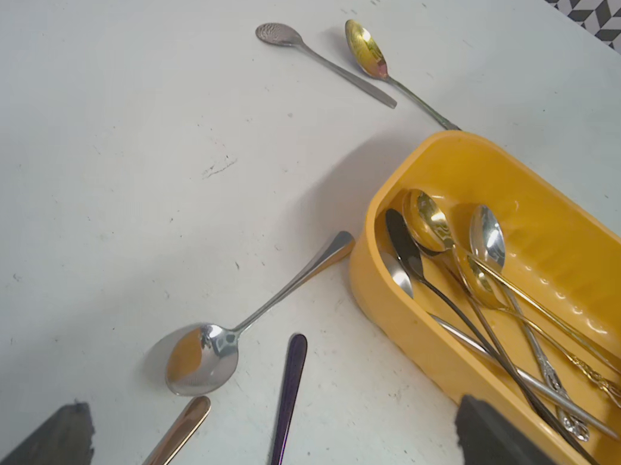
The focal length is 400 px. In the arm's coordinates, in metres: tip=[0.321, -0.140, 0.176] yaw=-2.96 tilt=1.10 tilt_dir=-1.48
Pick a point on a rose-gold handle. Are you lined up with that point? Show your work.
Rose-gold handle: at (167, 451)
Where the gripper would land, going straight down: (207, 459)
Offset right in the picture ≈ -0.023 m
Offset up in the picture ≈ 0.003 m
Picture right, in the arm's axes = (cos(yaw), sin(yaw)) = (cos(-2.96), sin(-2.96)) = (-0.984, -0.181)
Picture up, in the arm's axes = (-sin(yaw), cos(yaw)) = (0.181, -0.984)
Move = offset right * picture right + offset up * picture up = -0.023 * (-0.984, -0.181) + 0.003 * (0.181, -0.984) = (0.023, 0.001) m
New position = tip + move = (0.321, -0.140) + (0.023, 0.001) = (0.344, -0.139) m
Length of the move = sqrt(0.023^2 + 0.001^2) = 0.023 m
Lined up (within 0.02 m)? 0.023 >= 0.02, so no
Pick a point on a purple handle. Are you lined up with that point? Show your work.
Purple handle: at (284, 421)
Where the gripper would land, going straight down: (207, 459)
Offset right in the picture ≈ 0.046 m
Offset up in the picture ≈ 0.018 m
Picture right, in the arm's axes = (cos(yaw), sin(yaw)) = (cos(-2.96), sin(-2.96)) = (-0.984, -0.181)
Picture up, in the arm's axes = (-sin(yaw), cos(yaw)) = (0.181, -0.984)
Move = offset right * picture right + offset up * picture up = 0.046 * (-0.984, -0.181) + 0.018 * (0.181, -0.984) = (-0.042, -0.026) m
New position = tip + move = (0.321, -0.140) + (-0.042, -0.026) = (0.279, -0.166) m
Length of the move = sqrt((-0.042)^2 + (-0.026)^2) = 0.049 m
Lined up (within 0.02 m)? 0.049 >= 0.02, so no
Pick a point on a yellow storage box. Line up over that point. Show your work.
Yellow storage box: at (368, 298)
Where the gripper would land, going straight down: (207, 459)
Offset right in the picture ≈ 0.099 m
Offset up in the picture ≈ 0.085 m
Picture right, in the arm's axes = (cos(yaw), sin(yaw)) = (cos(-2.96), sin(-2.96)) = (-0.984, -0.181)
Picture up, in the arm's axes = (-sin(yaw), cos(yaw)) = (0.181, -0.984)
Move = offset right * picture right + offset up * picture up = 0.099 * (-0.984, -0.181) + 0.085 * (0.181, -0.984) = (-0.082, -0.102) m
New position = tip + move = (0.321, -0.140) + (-0.082, -0.102) = (0.239, -0.242) m
Length of the move = sqrt((-0.082)^2 + (-0.102)^2) = 0.131 m
Already lined up (within 0.02 m)? 0.131 >= 0.02, so no
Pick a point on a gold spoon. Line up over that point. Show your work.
Gold spoon: at (365, 49)
Where the gripper would land, going straight down: (207, 459)
Offset right in the picture ≈ 0.146 m
Offset up in the picture ≈ 0.349 m
Picture right, in the arm's axes = (cos(yaw), sin(yaw)) = (cos(-2.96), sin(-2.96)) = (-0.984, -0.181)
Picture up, in the arm's axes = (-sin(yaw), cos(yaw)) = (0.181, -0.984)
Move = offset right * picture right + offset up * picture up = 0.146 * (-0.984, -0.181) + 0.349 * (0.181, -0.984) = (-0.080, -0.370) m
New position = tip + move = (0.321, -0.140) + (-0.080, -0.370) = (0.241, -0.510) m
Length of the move = sqrt((-0.080)^2 + (-0.370)^2) = 0.379 m
Already lined up (within 0.02 m)? 0.379 >= 0.02, so no
